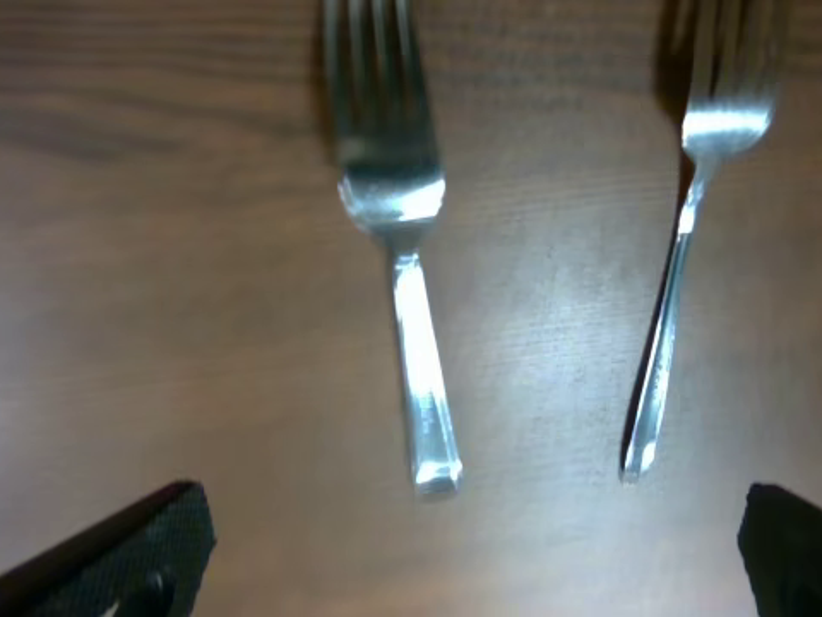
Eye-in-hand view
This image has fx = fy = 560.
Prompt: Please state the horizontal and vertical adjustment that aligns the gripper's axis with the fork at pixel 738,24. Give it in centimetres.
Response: You'd move 7.3 cm right and 7.9 cm up.

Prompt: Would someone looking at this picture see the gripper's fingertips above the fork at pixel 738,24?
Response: No.

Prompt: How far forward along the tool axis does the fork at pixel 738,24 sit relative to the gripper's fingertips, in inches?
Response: Estimated 3.8 in.

